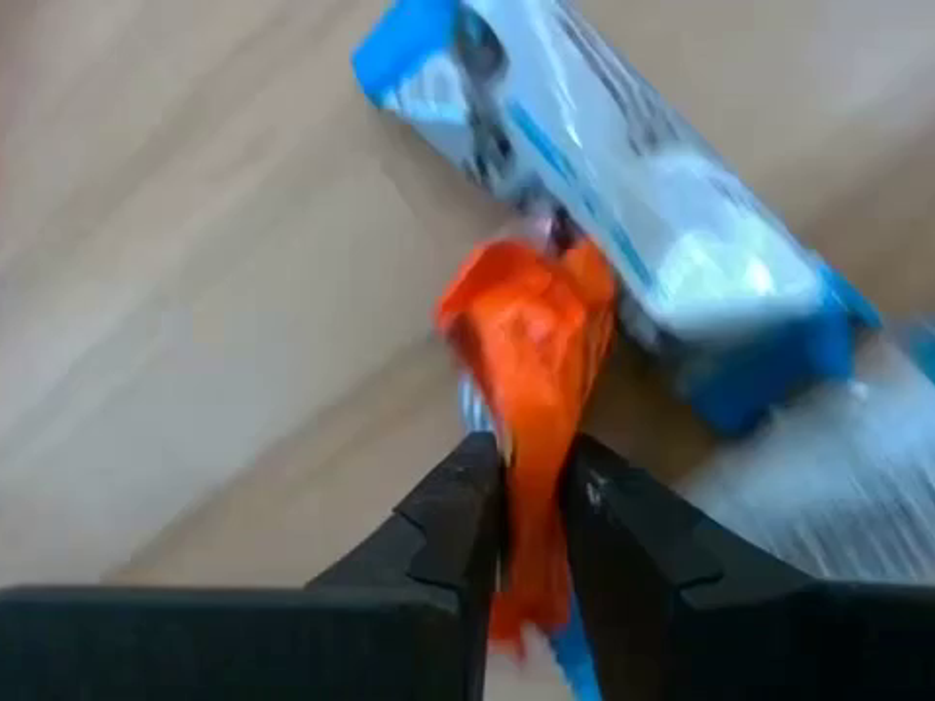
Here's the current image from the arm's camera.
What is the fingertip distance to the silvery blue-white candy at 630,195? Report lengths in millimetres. 47 mm
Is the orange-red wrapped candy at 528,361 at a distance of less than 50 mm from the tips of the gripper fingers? yes
